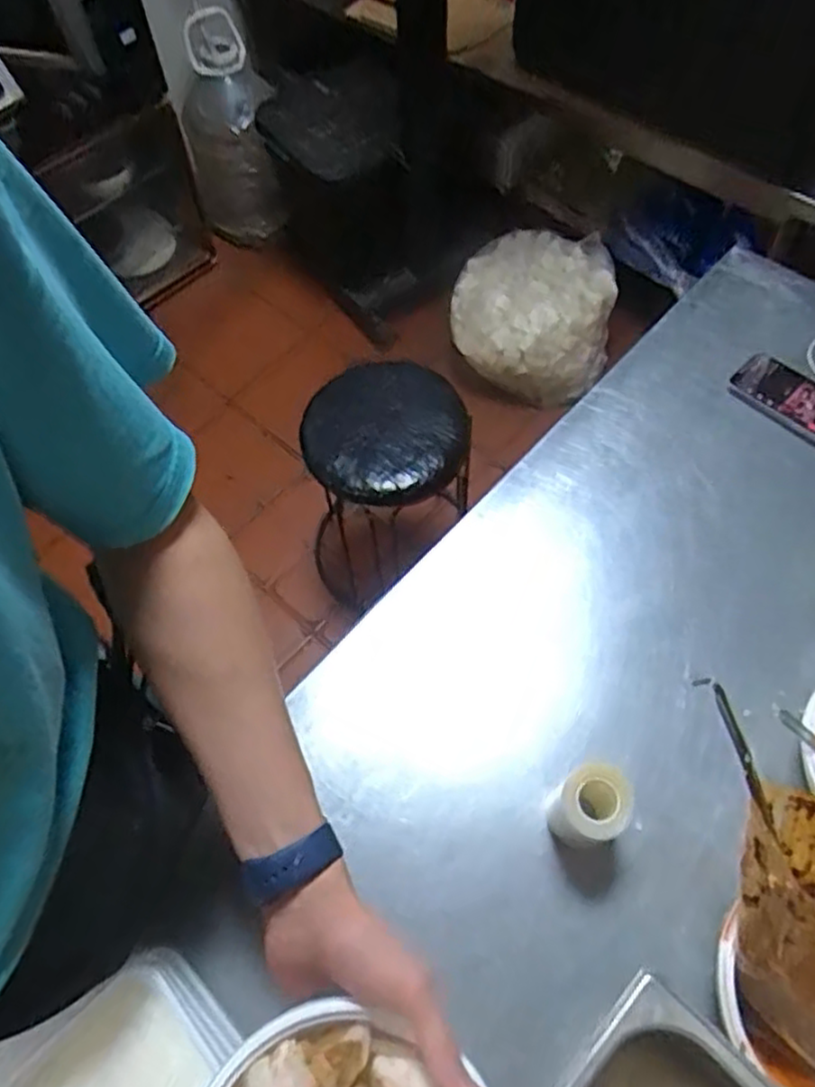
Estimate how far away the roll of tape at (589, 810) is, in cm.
55.8
